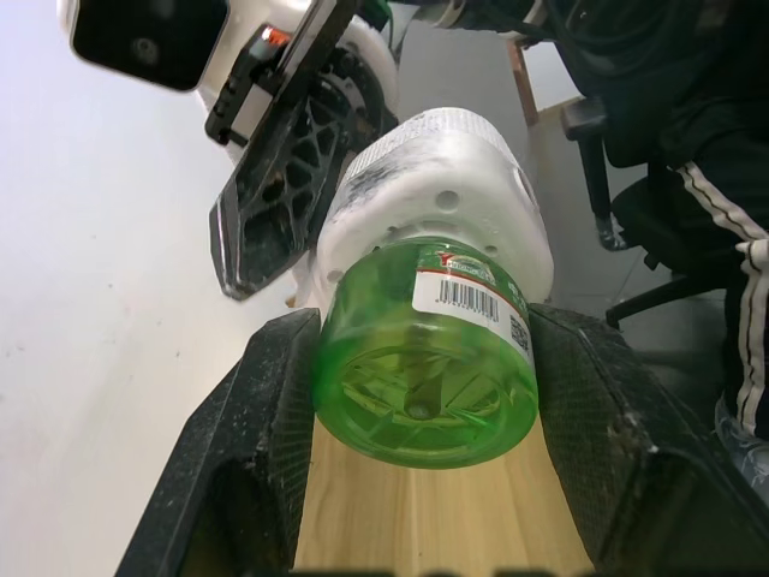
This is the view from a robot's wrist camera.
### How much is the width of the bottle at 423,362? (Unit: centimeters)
3.9 cm

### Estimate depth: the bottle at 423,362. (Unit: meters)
0.081 m

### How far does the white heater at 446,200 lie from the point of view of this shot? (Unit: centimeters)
10.2 cm

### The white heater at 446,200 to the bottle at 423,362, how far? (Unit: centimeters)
3.8 cm

